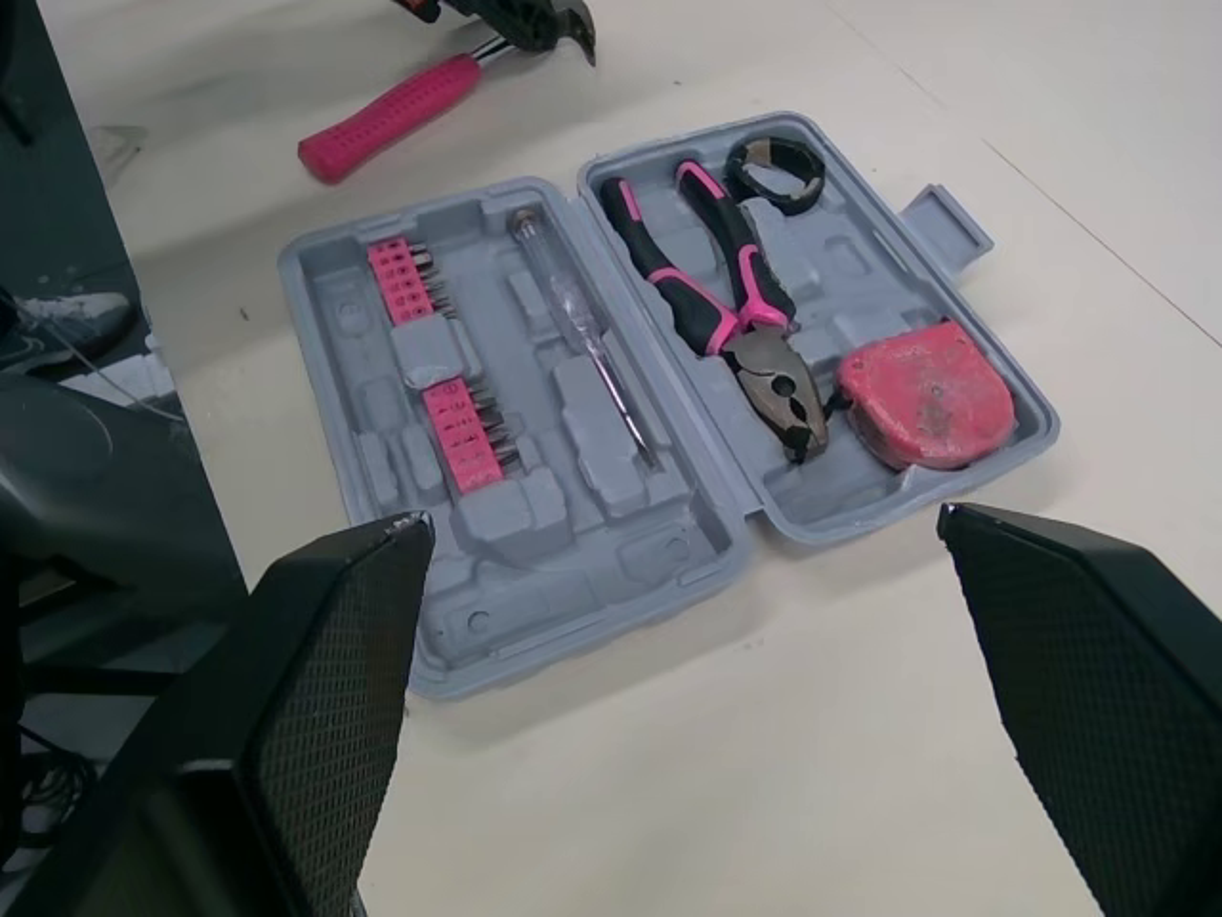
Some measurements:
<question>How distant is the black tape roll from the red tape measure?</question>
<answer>14.2cm</answer>
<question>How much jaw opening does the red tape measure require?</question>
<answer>6.0cm</answer>
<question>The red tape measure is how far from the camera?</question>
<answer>28.2cm</answer>
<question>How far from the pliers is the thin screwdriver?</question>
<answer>5.5cm</answer>
